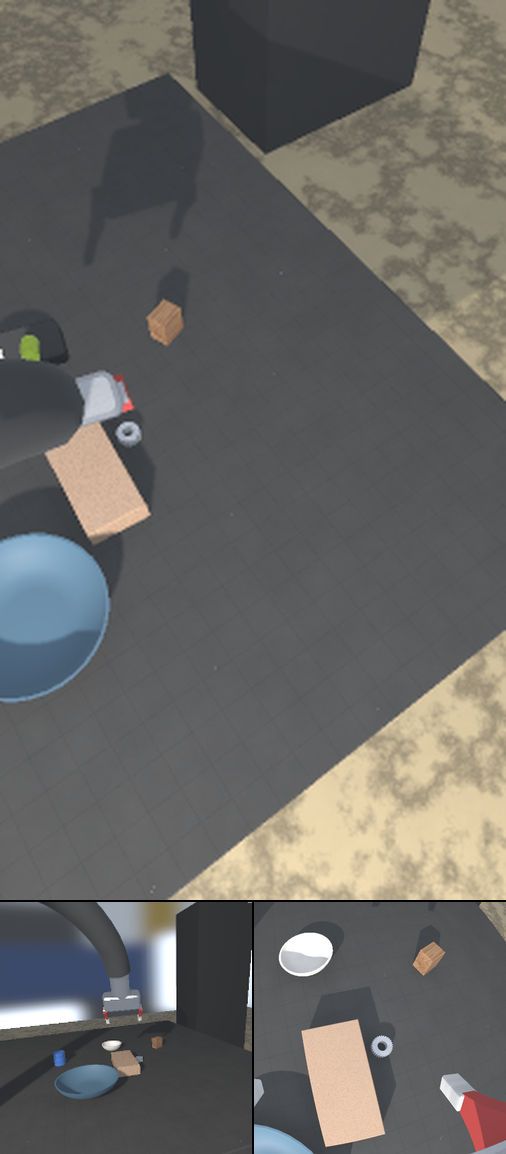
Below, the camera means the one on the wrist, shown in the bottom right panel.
Input: Where does the gear at (383, 1041) sit, left or right, with respect to the gripper?
Output: Right
Input: in the cam frame, jaws up or down toward the bowl at (305, 954)
Output: Up
Input: How far to go forward till I'm level with the gear at (383, 1041), in cm?
Output: 15.8 cm
Input: How far does the hand have to reach forward to get level with the box at (342, 1083), in cm?
Output: 11.1 cm
